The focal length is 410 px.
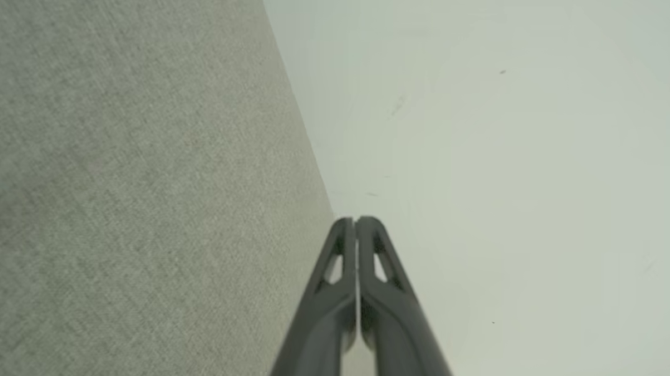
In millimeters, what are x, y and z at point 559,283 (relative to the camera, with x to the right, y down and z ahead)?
(427, 184, 778)

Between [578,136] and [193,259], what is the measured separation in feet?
2.04

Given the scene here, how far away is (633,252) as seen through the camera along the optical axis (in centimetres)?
70.9

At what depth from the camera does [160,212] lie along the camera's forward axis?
17.4 centimetres

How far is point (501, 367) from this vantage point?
937mm

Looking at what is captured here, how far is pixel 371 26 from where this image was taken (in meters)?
0.58

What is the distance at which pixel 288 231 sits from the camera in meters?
0.30

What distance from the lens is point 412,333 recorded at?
69mm

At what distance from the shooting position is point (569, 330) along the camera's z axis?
843 millimetres

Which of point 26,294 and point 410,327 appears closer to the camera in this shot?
point 410,327

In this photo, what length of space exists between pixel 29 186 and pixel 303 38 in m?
0.53

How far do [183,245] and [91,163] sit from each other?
56mm

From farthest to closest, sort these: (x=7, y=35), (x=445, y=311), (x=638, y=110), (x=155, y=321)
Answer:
1. (x=445, y=311)
2. (x=638, y=110)
3. (x=155, y=321)
4. (x=7, y=35)

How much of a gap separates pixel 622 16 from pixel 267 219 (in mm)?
551

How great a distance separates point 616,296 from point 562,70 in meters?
0.48

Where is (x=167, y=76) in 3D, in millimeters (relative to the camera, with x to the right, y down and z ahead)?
(-78, -51, 186)

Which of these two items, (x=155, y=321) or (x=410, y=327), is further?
(x=155, y=321)

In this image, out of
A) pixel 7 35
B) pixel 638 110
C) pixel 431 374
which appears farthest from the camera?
pixel 638 110

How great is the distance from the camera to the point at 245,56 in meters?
0.27

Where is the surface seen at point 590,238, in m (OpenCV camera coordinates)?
(0.449, 0.090, 0.710)

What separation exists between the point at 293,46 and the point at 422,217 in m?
0.37

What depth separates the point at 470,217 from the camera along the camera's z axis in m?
0.73
